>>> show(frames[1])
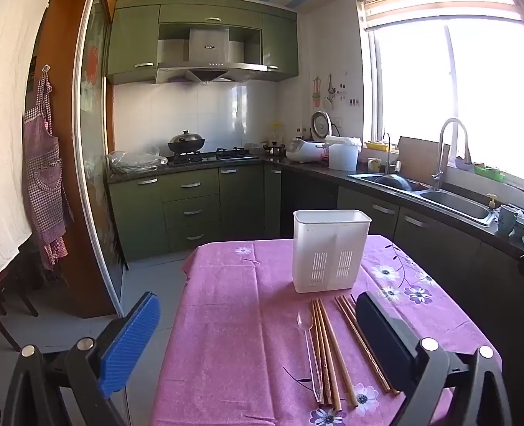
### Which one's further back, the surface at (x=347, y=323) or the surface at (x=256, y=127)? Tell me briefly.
The surface at (x=256, y=127) is further.

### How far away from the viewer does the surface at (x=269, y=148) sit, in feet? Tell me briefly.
Estimated at 7.2 ft.

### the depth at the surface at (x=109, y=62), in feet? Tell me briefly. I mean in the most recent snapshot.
Maybe 4.2 ft.

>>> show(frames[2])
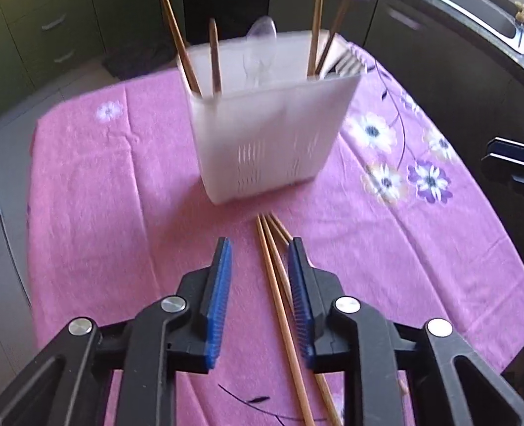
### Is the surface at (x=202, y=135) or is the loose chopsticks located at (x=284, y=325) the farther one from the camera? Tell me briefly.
The loose chopsticks located at (x=284, y=325), by depth.

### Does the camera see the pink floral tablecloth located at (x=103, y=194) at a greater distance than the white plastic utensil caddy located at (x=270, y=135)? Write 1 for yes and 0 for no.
1

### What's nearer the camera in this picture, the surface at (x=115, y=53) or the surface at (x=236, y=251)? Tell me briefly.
The nearer one is the surface at (x=236, y=251).

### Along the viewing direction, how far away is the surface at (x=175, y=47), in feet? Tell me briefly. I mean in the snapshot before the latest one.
Depth: 5.8 ft.

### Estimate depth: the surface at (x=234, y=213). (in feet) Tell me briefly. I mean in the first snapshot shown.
It's roughly 6.6 ft from the lens.

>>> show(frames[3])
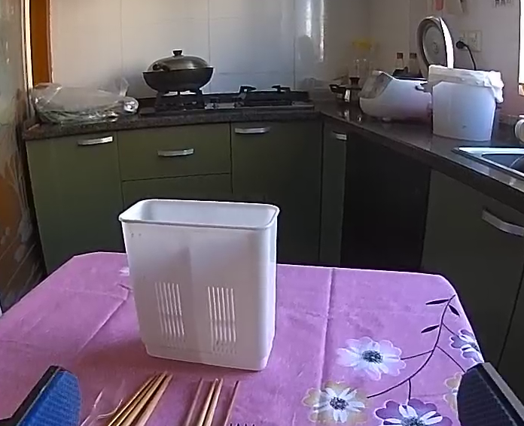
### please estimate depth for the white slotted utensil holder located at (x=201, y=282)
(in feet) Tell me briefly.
That's 1.4 ft.

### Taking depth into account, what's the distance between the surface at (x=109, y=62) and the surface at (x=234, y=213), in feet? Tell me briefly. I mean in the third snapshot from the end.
Close to 5.6 ft.

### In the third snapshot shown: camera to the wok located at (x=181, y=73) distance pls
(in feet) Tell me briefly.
6.4 ft from the camera.

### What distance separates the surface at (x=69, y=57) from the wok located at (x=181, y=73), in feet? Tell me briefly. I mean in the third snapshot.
2.3 ft

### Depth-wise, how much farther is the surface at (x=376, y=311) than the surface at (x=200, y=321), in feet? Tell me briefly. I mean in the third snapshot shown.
It's 0.4 ft farther away.

